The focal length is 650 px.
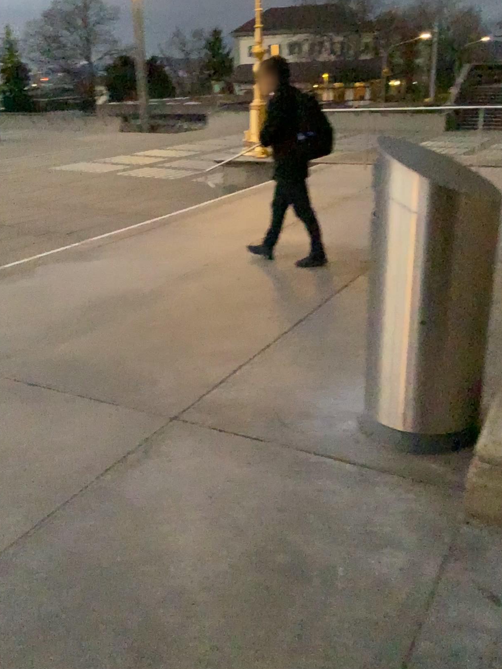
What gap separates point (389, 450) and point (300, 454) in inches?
15.1

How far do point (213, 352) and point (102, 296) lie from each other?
1432 mm

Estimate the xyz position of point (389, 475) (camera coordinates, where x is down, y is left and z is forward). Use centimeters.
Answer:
(57, -56, 266)

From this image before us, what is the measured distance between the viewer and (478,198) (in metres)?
2.43

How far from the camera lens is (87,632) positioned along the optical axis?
194cm

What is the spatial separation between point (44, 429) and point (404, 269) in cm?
182

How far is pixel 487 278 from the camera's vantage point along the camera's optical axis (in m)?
2.51

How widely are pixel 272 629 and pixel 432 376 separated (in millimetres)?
1224

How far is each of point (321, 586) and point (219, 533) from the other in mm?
433

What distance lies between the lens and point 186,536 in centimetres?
234

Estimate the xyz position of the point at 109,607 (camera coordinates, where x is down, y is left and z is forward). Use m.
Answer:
(0.85, 0.44, 2.03)

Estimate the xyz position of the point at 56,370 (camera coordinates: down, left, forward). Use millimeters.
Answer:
(208, 1115, 3746)

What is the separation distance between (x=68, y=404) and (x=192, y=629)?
167 centimetres

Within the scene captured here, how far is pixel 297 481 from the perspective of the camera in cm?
265

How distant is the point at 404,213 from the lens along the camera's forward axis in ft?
8.18

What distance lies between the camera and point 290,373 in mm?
3604

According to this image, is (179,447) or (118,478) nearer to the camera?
(118,478)

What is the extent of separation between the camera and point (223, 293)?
4.90 meters

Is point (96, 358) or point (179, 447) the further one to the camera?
point (96, 358)

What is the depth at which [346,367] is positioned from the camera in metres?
3.66

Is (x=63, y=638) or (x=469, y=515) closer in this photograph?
(x=63, y=638)

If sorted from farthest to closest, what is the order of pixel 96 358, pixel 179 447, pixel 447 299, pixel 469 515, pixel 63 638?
pixel 96 358 → pixel 179 447 → pixel 447 299 → pixel 469 515 → pixel 63 638

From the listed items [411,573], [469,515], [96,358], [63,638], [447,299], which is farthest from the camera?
[96,358]
